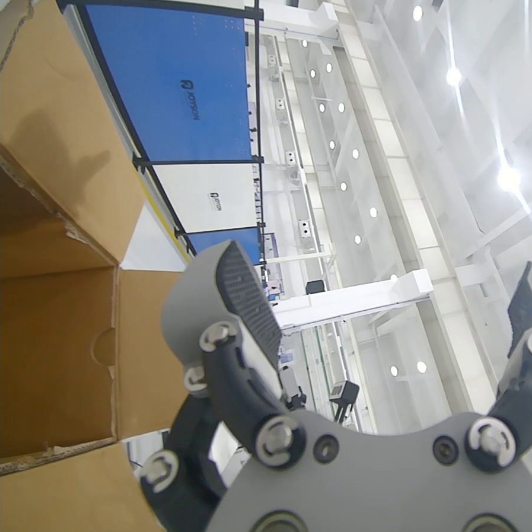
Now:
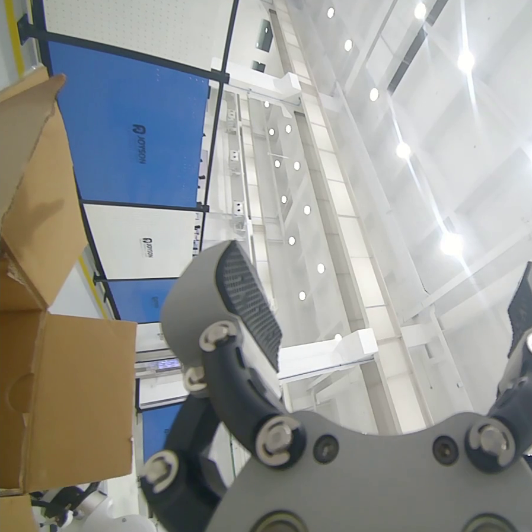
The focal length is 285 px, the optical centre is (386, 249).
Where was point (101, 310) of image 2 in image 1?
[187, 261]
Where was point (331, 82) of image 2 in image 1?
[369, 6]
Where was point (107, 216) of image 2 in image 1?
[175, 175]
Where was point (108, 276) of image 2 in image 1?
[186, 229]
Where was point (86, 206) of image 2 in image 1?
[156, 167]
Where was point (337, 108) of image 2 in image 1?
[378, 36]
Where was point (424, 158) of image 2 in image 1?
[478, 83]
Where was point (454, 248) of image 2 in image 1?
[512, 184]
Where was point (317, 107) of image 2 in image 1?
[356, 38]
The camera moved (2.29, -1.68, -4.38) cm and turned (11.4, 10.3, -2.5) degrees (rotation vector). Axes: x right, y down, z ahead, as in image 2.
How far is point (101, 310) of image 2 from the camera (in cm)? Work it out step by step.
In image 1: (187, 261)
Lens distortion: too large to triangulate
Estimated depth ≈ 331.5 cm
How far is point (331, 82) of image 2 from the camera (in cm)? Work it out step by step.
In image 1: (369, 6)
Lens distortion: too large to triangulate
Estimated depth ≈ 655.2 cm
